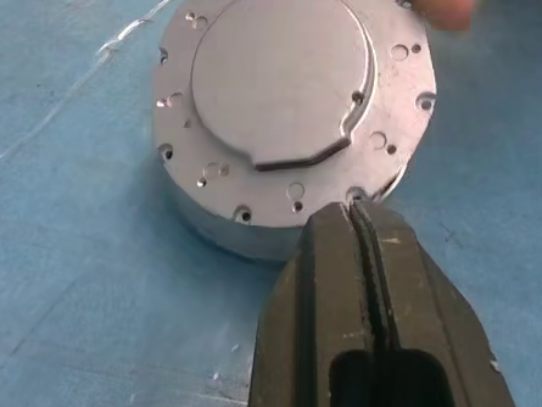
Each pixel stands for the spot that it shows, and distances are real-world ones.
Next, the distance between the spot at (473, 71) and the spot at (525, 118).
roughly 4.6 centimeters
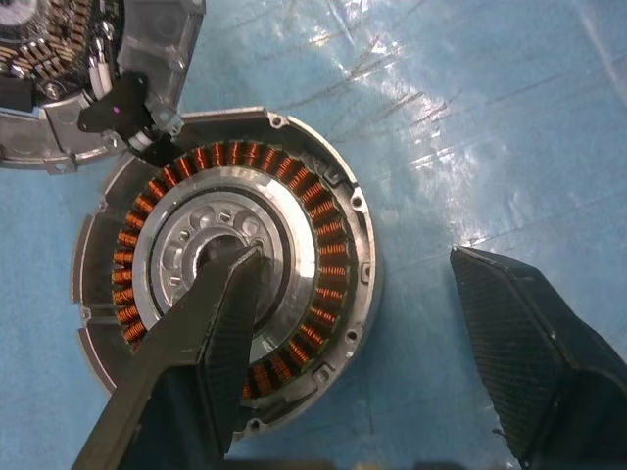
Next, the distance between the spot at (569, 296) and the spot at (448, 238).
roughly 3.5 centimeters
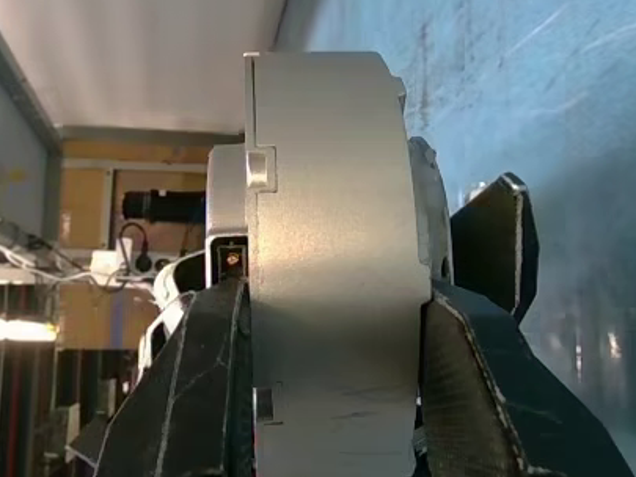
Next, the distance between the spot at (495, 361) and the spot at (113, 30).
roughly 95.3 centimeters
